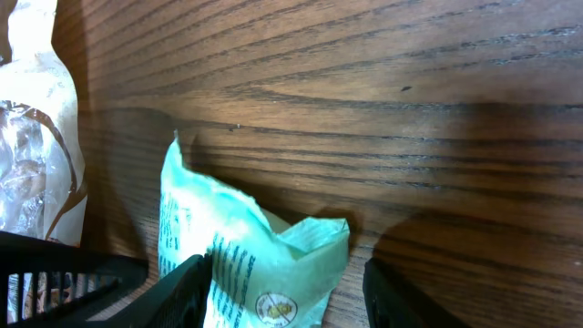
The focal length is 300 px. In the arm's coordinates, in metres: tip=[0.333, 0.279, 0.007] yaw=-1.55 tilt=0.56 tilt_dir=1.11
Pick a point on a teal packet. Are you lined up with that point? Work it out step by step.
Teal packet: at (280, 261)
Going straight down, the gripper lands at: (288, 271)
Error right in the image ≈ 0.001 m
Error up in the image ≈ 0.007 m
Image right, in the arm's axes = (cos(yaw), sin(yaw)) = (cos(-1.55), sin(-1.55)) = (0.021, -1.000)
Image up, in the arm's axes = (-sin(yaw), cos(yaw)) = (1.000, 0.021)
Move = error right * image right + error up * image up = 0.001 * (0.021, -1.000) + 0.007 * (1.000, 0.021) = (0.007, -0.001) m
Goal = tip + move = (0.333, 0.279) + (0.007, -0.001) = (0.340, 0.278) m
Length of the move = sqrt(0.007^2 + (-0.001)^2) = 0.007 m
Lined up (within 0.02 m)? 0.007 < 0.02, so yes
